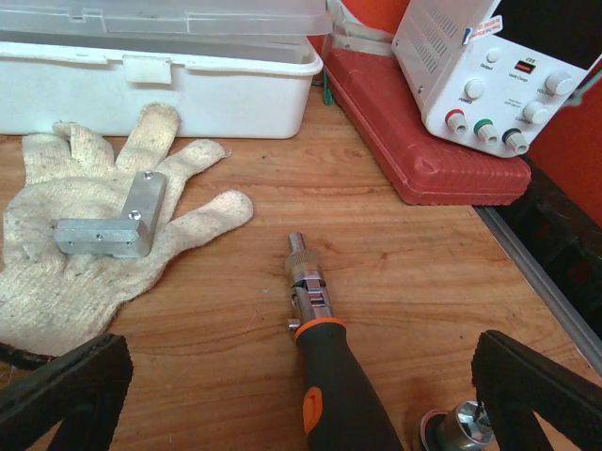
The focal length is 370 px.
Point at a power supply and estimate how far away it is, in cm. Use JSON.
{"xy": [492, 68], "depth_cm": 25.1}
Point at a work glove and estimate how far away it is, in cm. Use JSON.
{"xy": [61, 298], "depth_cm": 18.3}
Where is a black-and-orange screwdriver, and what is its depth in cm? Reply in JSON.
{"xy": [345, 417], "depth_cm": 14.1}
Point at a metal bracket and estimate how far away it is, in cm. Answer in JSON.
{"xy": [124, 237], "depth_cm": 20.2}
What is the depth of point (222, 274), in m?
0.220
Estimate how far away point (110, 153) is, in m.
0.265
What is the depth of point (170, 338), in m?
0.187
